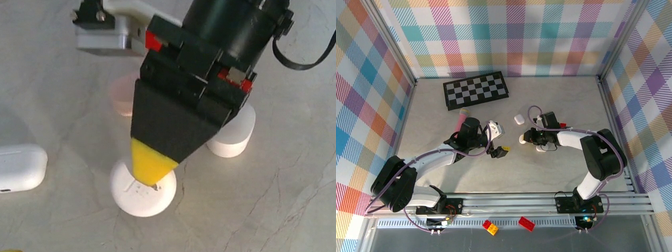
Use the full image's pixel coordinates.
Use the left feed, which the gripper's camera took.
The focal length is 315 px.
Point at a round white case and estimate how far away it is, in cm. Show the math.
Location: (135, 198)
Edges: (109, 184), (173, 197)
Size in pixels = sqrt((173 - 109)^2 + (197 - 184)^2) = 65 px
Actual size ≈ 4.7 cm
Depth = focal length * actual size / size in pixels = 315 * 4.7 / 65 = 22.8 cm
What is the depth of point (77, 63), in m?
0.38
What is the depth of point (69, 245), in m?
0.24
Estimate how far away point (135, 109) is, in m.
0.19
